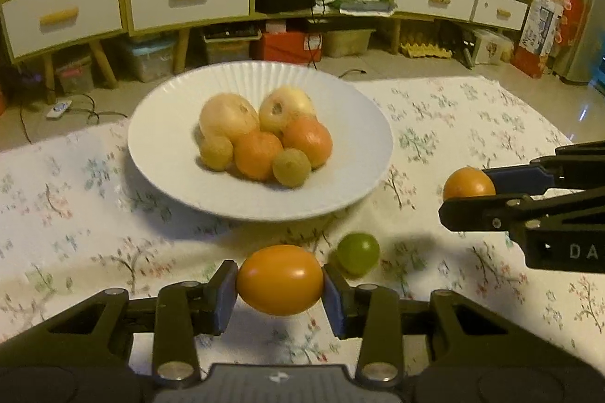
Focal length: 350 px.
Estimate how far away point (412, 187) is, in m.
0.28
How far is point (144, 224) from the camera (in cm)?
23.2
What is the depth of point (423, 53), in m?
1.33
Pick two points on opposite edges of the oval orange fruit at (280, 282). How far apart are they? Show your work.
Real size ≈ 3.2 cm
Edges: (280, 245), (280, 316)
Size in the image = 316 - 245 = 71 px
